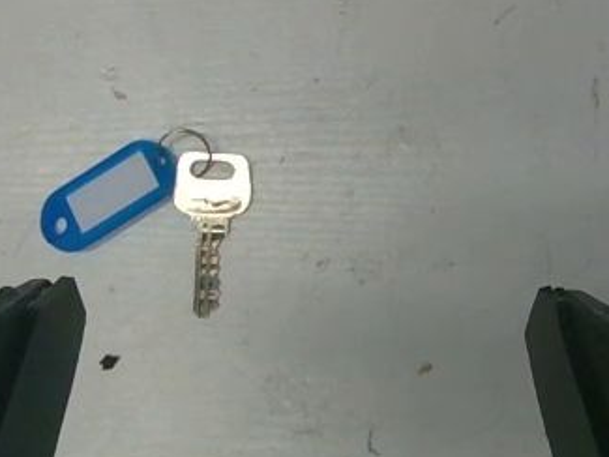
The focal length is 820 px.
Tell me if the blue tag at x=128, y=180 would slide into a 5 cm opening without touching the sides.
Yes.
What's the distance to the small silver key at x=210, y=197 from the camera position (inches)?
10.4 in.
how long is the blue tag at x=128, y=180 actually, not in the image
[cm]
5.0 cm.
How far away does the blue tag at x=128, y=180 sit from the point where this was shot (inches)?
10.4 in.
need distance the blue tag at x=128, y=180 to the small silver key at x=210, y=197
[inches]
1.1 in.
